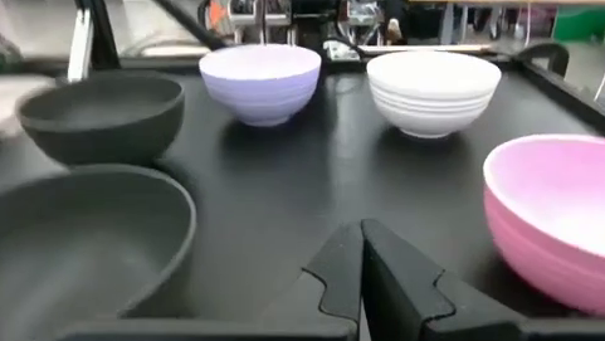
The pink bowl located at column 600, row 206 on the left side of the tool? No
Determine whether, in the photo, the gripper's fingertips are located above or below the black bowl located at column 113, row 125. Below
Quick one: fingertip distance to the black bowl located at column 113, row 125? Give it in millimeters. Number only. 301
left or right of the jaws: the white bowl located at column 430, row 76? right
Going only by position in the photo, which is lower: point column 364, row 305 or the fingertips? Point column 364, row 305
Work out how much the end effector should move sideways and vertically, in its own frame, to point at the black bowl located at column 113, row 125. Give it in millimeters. left by 185 / down by 33
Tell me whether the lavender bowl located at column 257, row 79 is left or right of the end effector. left
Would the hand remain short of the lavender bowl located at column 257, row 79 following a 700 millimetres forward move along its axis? No
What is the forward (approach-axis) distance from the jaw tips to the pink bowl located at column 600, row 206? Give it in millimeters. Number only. 182
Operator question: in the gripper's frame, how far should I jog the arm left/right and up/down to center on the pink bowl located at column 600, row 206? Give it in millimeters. right by 204 / down by 83
